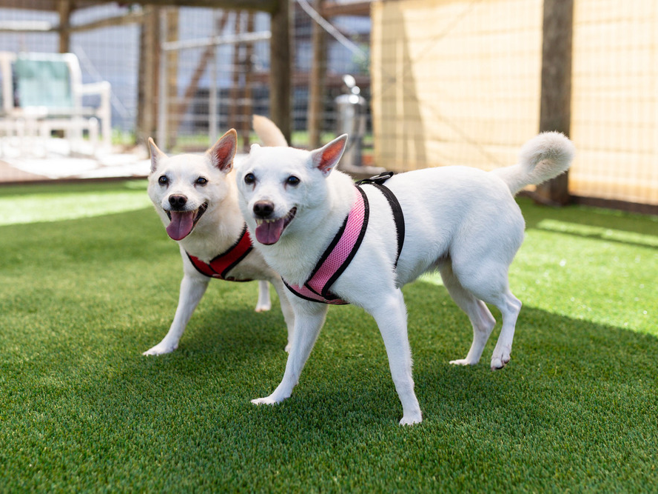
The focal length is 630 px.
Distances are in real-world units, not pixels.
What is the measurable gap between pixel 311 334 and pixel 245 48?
691 cm

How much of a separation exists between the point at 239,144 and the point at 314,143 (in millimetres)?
1294

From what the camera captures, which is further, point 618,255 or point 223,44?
point 223,44

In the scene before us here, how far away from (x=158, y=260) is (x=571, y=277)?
228 cm

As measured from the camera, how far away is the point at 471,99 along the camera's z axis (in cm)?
586

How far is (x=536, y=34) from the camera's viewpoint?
539cm

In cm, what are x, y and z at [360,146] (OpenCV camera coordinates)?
(34, -110, 688)

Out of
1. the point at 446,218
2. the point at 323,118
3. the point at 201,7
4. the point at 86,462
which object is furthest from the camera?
the point at 323,118

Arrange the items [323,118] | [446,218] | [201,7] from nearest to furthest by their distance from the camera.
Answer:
1. [446,218]
2. [201,7]
3. [323,118]

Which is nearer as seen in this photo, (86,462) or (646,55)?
(86,462)

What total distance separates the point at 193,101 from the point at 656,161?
19.2 feet

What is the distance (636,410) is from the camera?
1.78 metres

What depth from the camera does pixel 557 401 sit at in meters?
1.85

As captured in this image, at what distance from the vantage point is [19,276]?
3.22m

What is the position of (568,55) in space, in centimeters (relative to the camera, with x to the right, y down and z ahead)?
(193, -154, 508)

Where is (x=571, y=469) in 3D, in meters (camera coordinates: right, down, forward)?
(0.57, 0.52, 1.48)

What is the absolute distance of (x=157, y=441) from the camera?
1612 millimetres

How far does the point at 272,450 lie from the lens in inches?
61.8

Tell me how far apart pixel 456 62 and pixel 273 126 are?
3.76m

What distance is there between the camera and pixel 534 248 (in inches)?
155

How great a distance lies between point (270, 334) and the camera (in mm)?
2514

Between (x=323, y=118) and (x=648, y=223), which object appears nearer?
(x=648, y=223)

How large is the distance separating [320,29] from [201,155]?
5.65 metres
